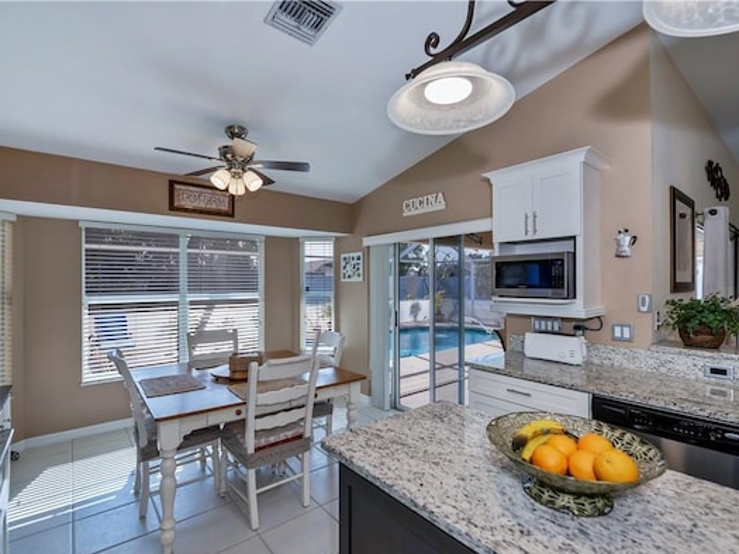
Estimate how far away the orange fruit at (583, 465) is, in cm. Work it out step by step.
Edge pixels: (581, 449), (581, 480)
Physical span ≈ 6.5 cm
Span in pixels = 480 - 449 = 31 px
Focal length ≈ 370 px
Depth = focal length × physical span / span in pixels = 370 × 6.5 / 31 = 77.6 cm
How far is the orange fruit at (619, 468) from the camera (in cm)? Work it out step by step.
Edge pixels: (593, 467), (639, 468)
Physical span ≈ 9.2 cm
Span in pixels = √((639 - 593)² + (468 - 467)²) = 46 px
Depth = focal length × physical span / span in pixels = 370 × 9.2 / 46 = 74.0 cm
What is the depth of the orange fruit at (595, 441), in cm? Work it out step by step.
Edge pixels: (578, 439), (614, 447)
Physical span ≈ 8.4 cm
Span in pixels = √((614 - 578)² + (447 - 439)²) = 37 px
Depth = focal length × physical span / span in pixels = 370 × 8.4 / 37 = 84.0 cm
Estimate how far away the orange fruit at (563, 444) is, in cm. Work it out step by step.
Edge pixels: (549, 435), (575, 450)
Physical span ≈ 6.9 cm
Span in pixels = √((575 - 549)² + (450 - 435)²) = 30 px
Depth = focal length × physical span / span in pixels = 370 × 6.9 / 30 = 85.1 cm
